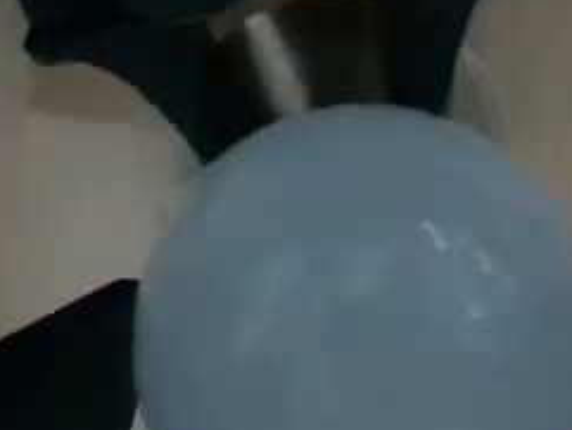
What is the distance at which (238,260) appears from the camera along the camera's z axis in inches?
3.89

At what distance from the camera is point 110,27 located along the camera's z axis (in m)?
0.147

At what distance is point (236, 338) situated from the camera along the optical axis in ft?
0.322

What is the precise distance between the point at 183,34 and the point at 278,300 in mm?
77

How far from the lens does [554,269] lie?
10.2cm

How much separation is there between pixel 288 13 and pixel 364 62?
0.024 m

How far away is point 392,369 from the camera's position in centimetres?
9.7

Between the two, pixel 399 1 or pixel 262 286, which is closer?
pixel 262 286

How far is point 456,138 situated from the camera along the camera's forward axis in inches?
4.12

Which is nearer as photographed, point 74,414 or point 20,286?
point 74,414

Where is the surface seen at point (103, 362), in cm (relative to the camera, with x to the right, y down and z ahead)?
(-2.1, 1.7, 9.3)

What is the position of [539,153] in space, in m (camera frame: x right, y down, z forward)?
(0.073, -0.018, 0.221)

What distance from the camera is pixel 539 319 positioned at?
99 mm

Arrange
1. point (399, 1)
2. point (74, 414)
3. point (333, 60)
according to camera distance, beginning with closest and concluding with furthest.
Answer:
point (74, 414), point (399, 1), point (333, 60)

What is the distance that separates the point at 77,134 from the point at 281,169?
0.455ft

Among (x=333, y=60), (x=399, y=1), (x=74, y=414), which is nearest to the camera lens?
(x=74, y=414)

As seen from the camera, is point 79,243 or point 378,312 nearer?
point 378,312

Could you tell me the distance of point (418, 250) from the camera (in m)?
0.096

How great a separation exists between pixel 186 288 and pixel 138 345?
1.0 cm

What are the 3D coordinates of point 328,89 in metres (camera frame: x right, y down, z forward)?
(0.011, -0.033, 0.204)

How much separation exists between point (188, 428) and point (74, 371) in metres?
0.021

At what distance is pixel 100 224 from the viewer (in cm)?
23.0
